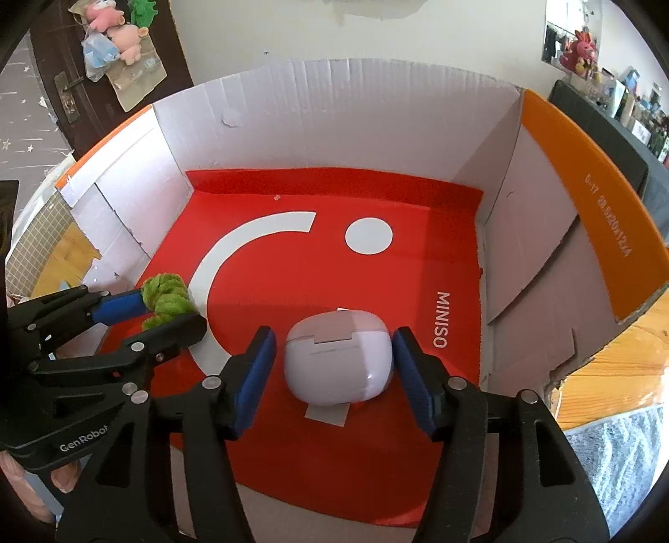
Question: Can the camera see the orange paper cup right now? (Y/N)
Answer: N

